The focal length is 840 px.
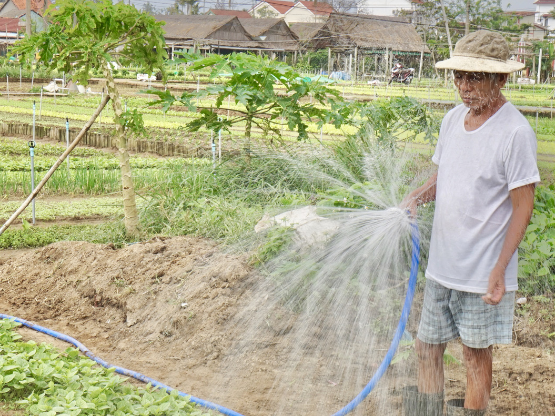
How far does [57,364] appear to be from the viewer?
466cm

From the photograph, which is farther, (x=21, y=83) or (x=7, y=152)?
(x=21, y=83)

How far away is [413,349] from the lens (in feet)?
17.2

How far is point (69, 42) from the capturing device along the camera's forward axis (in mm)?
7344

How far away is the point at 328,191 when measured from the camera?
6428 mm

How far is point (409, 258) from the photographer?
4.99 m

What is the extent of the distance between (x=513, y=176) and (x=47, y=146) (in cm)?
1544

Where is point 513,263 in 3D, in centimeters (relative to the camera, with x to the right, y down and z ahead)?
(103, 24, 363)

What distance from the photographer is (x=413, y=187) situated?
4881 millimetres

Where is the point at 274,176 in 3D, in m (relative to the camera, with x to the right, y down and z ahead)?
(-0.02, -0.29, 7.58)

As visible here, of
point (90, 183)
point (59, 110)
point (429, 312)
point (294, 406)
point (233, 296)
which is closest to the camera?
point (429, 312)

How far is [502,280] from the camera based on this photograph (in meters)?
3.55

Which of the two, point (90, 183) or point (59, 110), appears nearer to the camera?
point (90, 183)

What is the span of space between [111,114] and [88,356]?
19.8 m

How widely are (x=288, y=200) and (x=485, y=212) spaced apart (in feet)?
11.2

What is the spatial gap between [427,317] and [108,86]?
14.6ft

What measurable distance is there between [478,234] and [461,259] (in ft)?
0.45

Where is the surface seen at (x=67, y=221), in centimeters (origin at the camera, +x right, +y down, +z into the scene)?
(-252, 16, 1009)

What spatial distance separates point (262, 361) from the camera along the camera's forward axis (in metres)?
5.25

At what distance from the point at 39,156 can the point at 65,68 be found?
29.3ft

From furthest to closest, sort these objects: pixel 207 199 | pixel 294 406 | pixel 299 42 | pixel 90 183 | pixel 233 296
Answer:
1. pixel 299 42
2. pixel 90 183
3. pixel 207 199
4. pixel 233 296
5. pixel 294 406

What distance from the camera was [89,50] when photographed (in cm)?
742

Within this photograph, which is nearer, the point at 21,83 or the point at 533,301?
the point at 533,301
